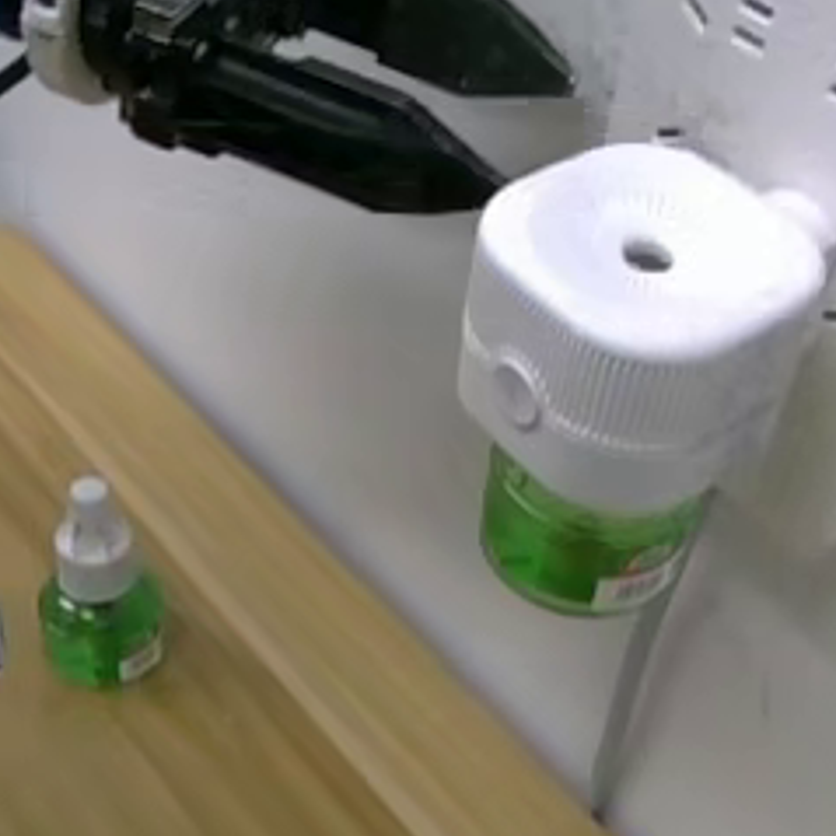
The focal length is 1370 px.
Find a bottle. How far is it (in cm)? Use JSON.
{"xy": [99, 599], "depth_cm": 46.1}
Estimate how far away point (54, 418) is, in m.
0.587
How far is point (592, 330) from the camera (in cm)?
21.5
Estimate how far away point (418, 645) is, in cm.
49.9
